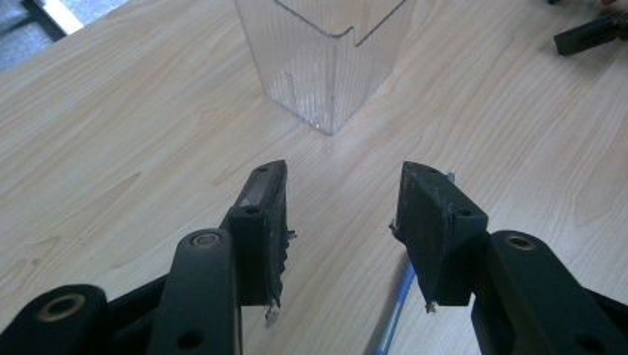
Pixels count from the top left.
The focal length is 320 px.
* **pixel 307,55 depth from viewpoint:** 202 millimeters
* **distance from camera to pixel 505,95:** 288 millimeters
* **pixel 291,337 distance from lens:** 205 millimeters
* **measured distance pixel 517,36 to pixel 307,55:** 250 millimeters
